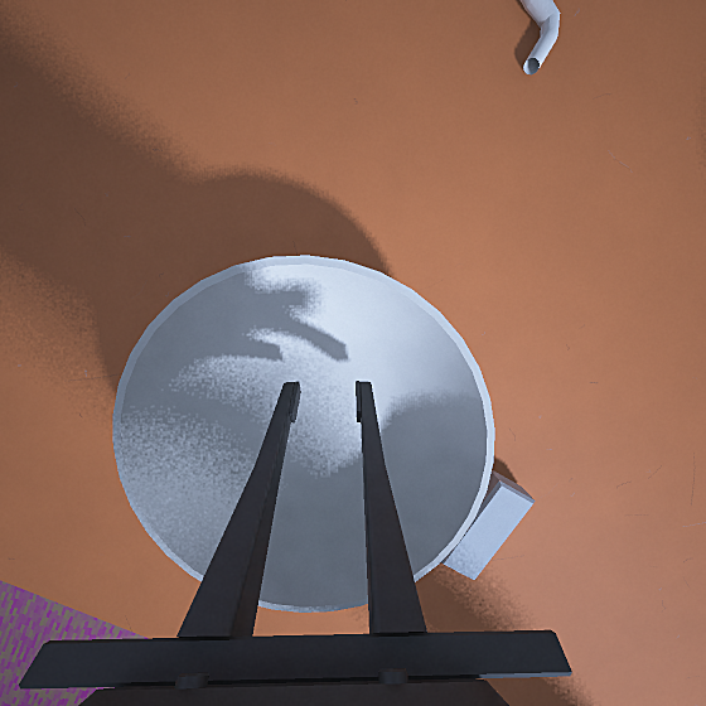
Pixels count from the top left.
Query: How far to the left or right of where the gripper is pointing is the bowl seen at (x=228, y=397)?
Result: Close to 5.0 centimetres left.
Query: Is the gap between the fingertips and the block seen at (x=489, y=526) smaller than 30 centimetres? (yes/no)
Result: yes
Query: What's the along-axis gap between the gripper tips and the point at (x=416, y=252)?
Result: Around 4.5 centimetres forward.
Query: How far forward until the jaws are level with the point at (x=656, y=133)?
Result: Close to 7.0 centimetres.
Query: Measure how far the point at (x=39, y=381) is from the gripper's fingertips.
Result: About 15.2 centimetres straight-line.
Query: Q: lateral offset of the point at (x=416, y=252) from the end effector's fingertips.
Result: Should be 4.3 centimetres right.
